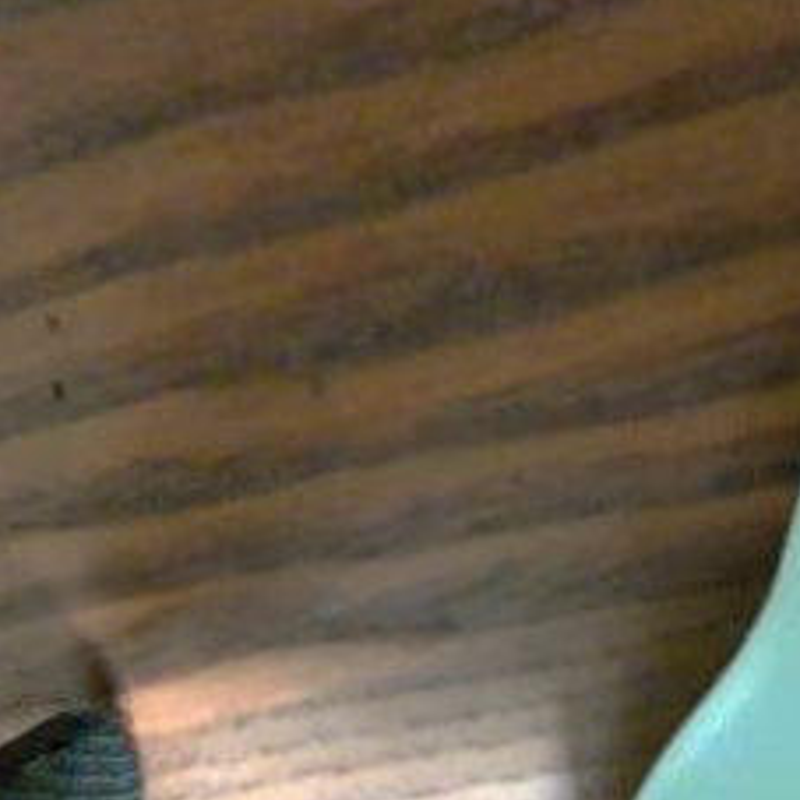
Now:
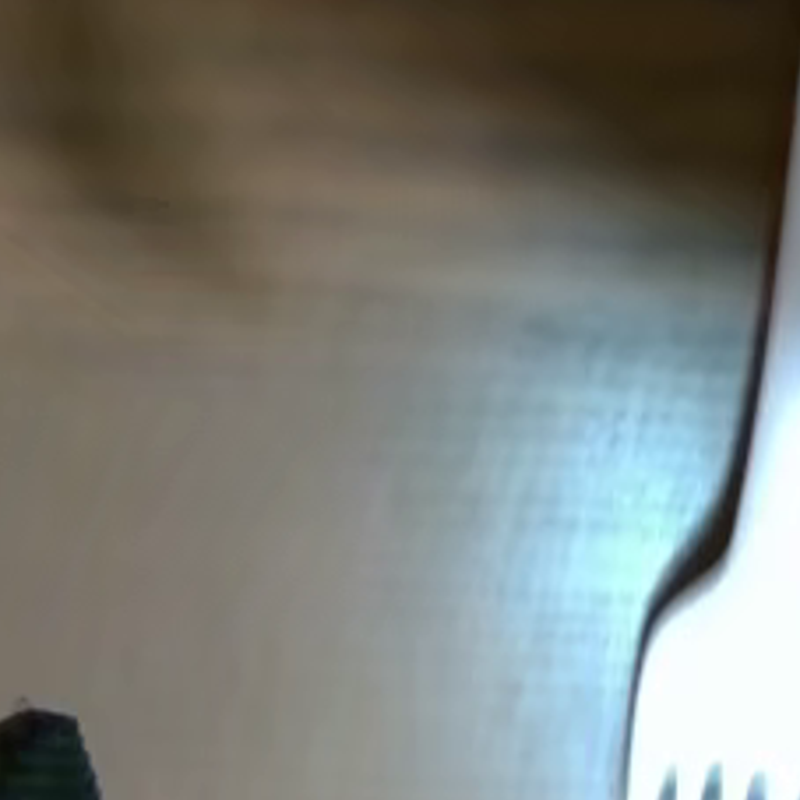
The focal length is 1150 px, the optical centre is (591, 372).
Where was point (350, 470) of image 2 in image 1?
out of view
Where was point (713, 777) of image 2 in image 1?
out of view
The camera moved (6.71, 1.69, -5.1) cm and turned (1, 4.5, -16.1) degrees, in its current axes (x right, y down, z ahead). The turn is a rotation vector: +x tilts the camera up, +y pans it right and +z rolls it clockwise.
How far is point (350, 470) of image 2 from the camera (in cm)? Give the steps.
Match in image 1: out of view, so can't triangulate
Depth by eye: about 14.6 cm
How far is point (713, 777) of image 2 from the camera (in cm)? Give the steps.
Match in image 1: out of view, so can't triangulate
Depth by eye: about 16.0 cm
